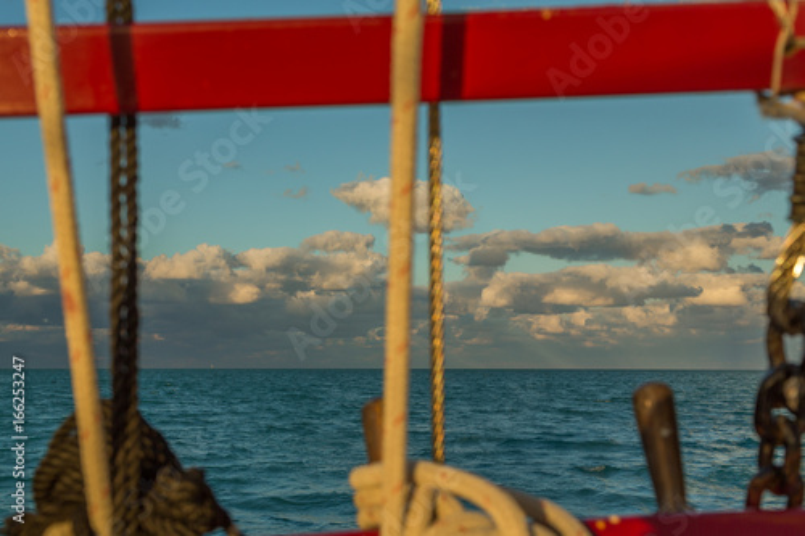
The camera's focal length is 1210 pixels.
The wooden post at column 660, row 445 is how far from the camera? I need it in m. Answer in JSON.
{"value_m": 1.57}
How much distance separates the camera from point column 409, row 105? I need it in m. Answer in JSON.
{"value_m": 1.28}
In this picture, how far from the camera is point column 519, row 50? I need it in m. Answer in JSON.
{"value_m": 1.49}
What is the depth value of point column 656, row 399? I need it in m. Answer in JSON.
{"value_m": 1.56}
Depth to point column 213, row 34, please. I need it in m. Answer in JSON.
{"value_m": 1.47}
